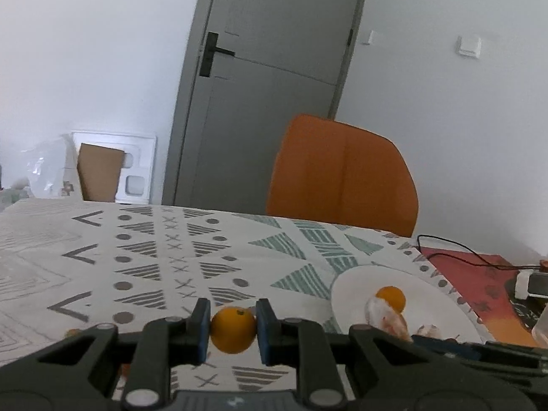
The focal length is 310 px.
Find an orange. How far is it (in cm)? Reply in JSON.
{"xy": [232, 326], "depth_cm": 12.6}
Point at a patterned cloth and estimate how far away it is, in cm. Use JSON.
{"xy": [51, 267], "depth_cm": 29.6}
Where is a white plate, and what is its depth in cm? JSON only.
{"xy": [428, 305], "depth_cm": 34.0}
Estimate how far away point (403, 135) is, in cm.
117.5
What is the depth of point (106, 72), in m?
1.333
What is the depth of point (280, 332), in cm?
10.4
